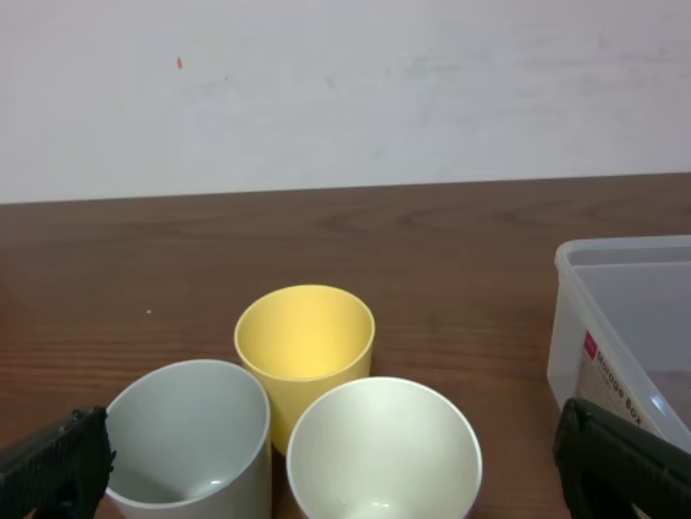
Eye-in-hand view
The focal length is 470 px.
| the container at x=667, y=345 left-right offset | 22.9 centimetres to the right |
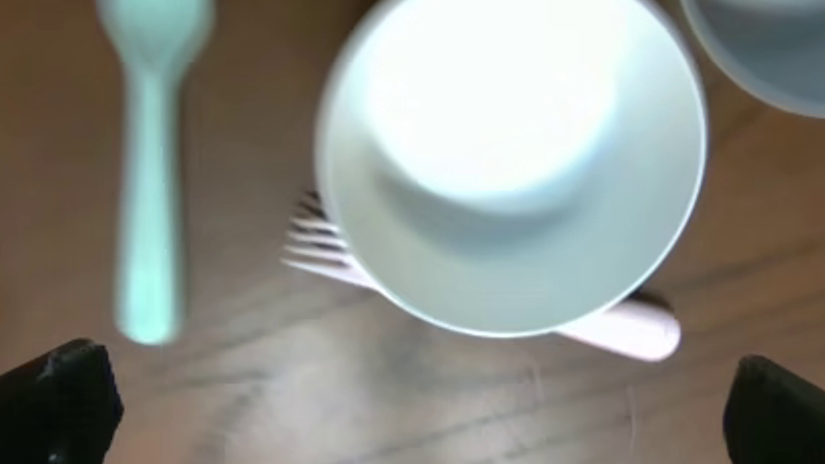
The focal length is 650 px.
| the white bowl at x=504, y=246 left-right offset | 3.4 centimetres to the right |
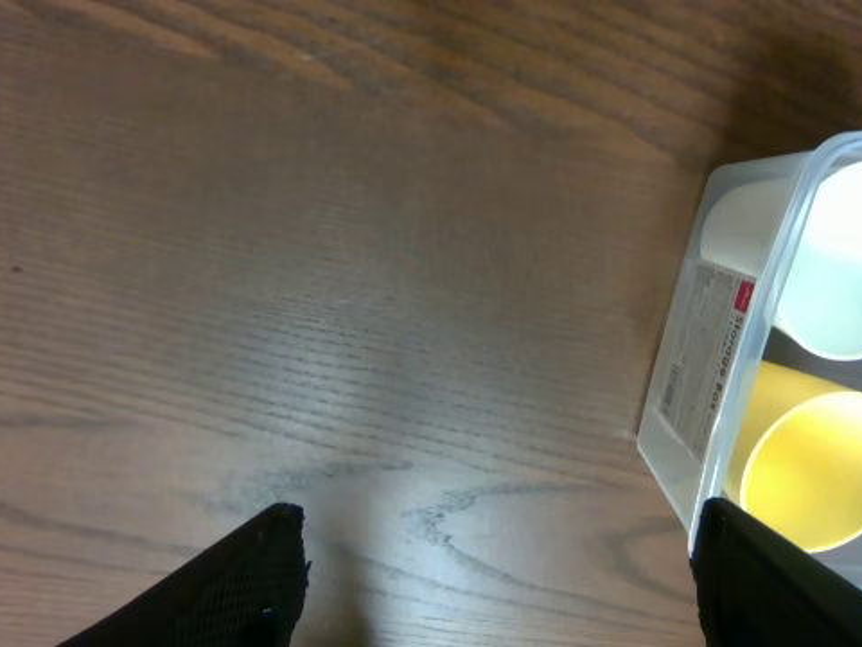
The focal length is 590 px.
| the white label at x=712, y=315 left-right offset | 10.0 centimetres to the right |
